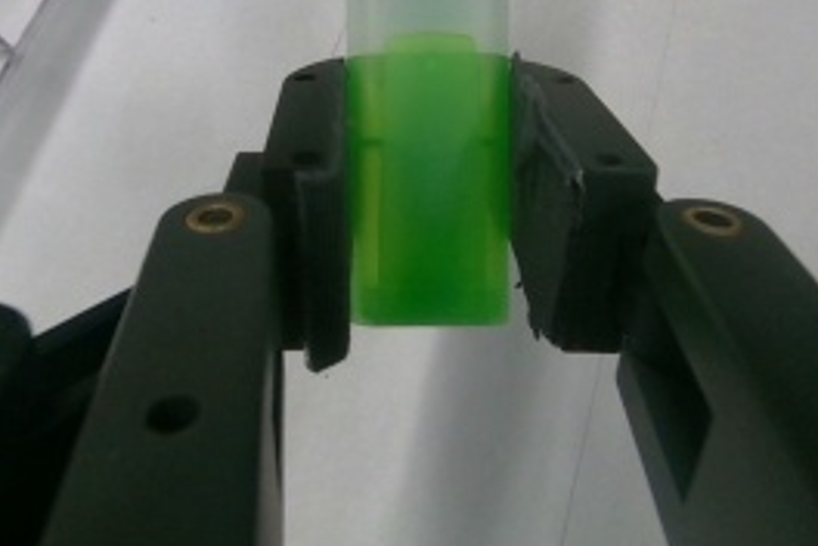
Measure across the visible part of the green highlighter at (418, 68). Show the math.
True size: about 2.1 cm
Edges: (348, 68), (506, 68)
Size in the image = 506 - 348 = 158 px
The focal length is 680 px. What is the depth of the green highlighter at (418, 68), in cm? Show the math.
Depth = focal length * true size / size in the image = 680 * 2.1 / 158 = 9.0 cm
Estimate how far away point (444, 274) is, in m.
0.089
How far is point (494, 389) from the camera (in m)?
0.160
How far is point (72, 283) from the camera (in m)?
0.182
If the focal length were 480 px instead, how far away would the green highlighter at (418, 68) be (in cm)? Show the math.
Depth = focal length * true size / size in the image = 480 * 2.1 / 158 = 6.4 cm
